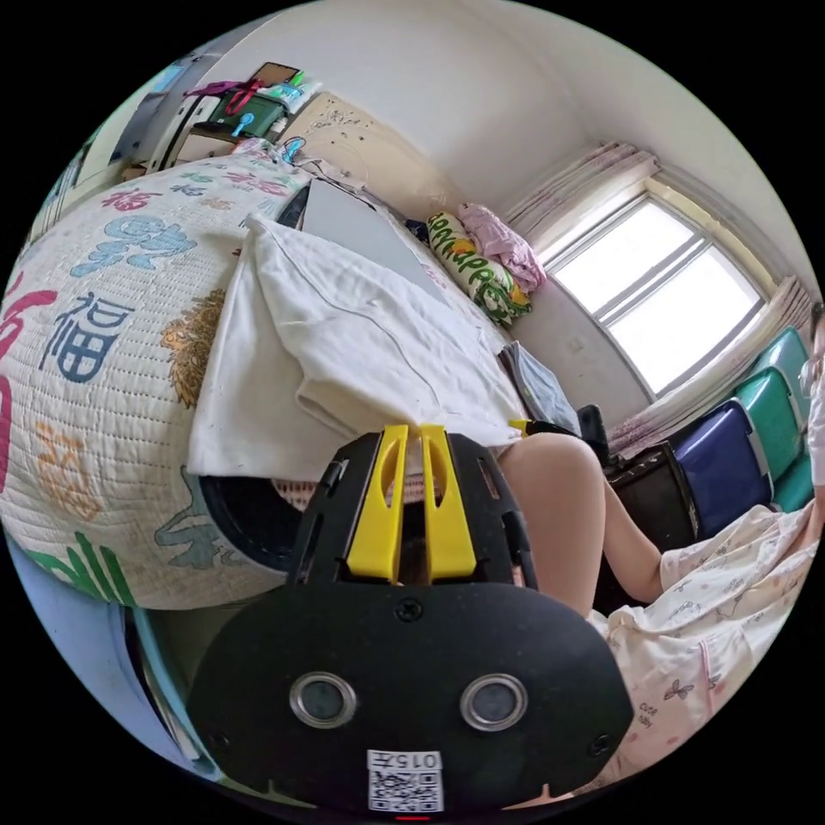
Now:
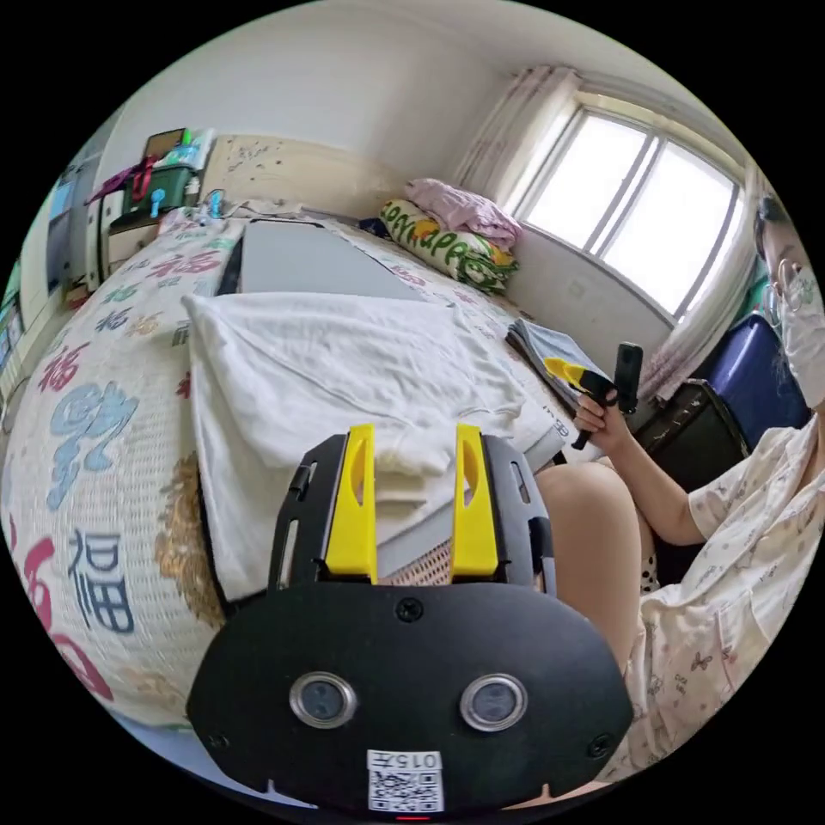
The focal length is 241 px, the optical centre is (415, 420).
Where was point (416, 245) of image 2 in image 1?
[448, 258]
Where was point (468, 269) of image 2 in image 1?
[486, 295]
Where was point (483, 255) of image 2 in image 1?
[504, 288]
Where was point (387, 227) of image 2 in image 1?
[429, 234]
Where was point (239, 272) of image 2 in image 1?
[302, 210]
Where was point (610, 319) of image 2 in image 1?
[597, 380]
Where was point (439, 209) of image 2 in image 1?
[482, 235]
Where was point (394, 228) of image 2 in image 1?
[435, 237]
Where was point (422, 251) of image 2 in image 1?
[451, 265]
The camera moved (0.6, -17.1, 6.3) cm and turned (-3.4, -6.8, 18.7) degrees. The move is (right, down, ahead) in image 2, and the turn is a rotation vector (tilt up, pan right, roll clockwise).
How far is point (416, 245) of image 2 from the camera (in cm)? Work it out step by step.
Same point in image 1: (448, 258)
Lens distortion: too large to triangulate
Depth by eye ≈ 190.1 cm
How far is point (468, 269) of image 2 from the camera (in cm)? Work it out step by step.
Same point in image 1: (486, 295)
Lens distortion: too large to triangulate
Depth by eye ≈ 184.4 cm
